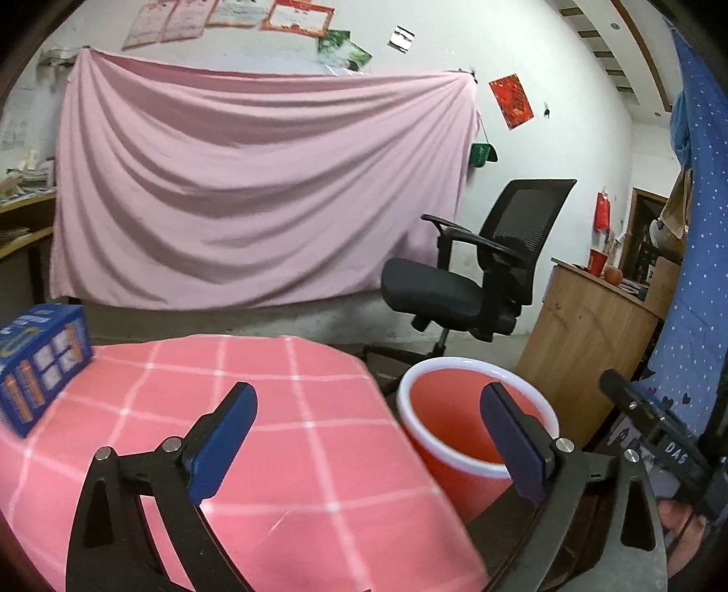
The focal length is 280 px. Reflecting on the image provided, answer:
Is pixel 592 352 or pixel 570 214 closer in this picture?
pixel 592 352

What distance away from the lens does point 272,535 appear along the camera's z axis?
0.14m

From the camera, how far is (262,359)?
374mm

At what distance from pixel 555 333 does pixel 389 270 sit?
60.7 cm

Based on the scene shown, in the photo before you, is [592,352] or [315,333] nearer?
[592,352]

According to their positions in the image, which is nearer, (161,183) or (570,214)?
(161,183)

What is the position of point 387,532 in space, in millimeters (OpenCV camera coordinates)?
(17, 178, 167)

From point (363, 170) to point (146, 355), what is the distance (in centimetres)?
102.3

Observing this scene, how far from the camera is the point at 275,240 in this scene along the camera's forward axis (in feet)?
3.34

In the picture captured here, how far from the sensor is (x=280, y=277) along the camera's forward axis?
106.6 cm

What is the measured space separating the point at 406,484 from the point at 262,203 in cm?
99.9

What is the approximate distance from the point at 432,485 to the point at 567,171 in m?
2.34

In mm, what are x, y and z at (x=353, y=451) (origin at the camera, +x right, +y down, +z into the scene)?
(-12, 142, 248)

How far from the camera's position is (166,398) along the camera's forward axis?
0.806ft

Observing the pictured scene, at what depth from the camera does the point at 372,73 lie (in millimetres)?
893

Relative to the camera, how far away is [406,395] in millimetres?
388

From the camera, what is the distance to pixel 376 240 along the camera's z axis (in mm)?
1177
